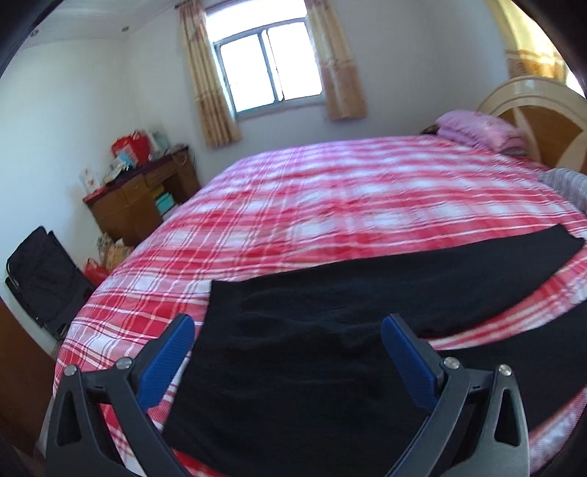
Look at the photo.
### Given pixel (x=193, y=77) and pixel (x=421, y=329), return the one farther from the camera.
pixel (x=193, y=77)

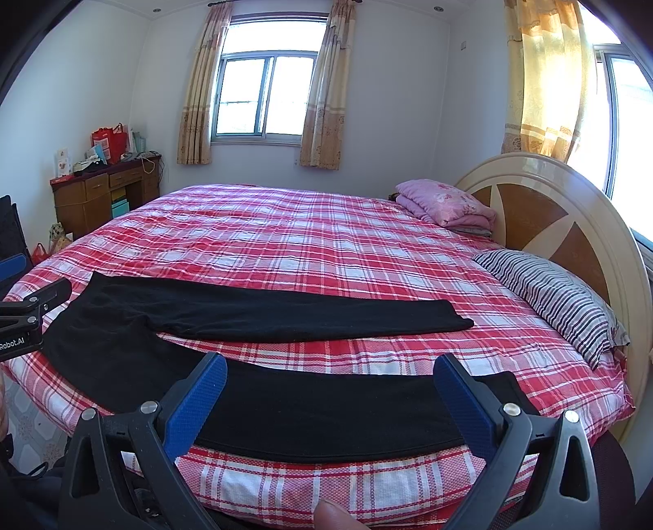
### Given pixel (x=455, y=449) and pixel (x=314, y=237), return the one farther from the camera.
pixel (x=314, y=237)

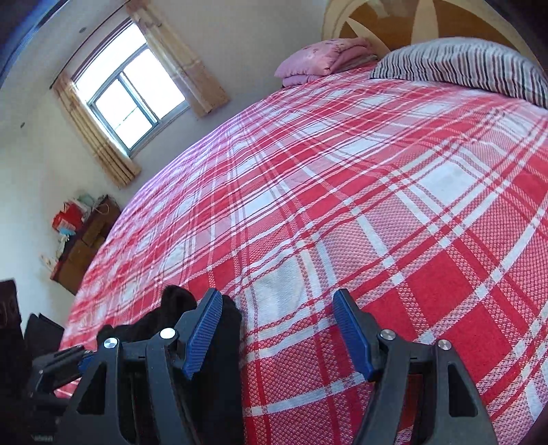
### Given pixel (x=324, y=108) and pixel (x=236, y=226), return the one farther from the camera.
pixel (x=324, y=108)

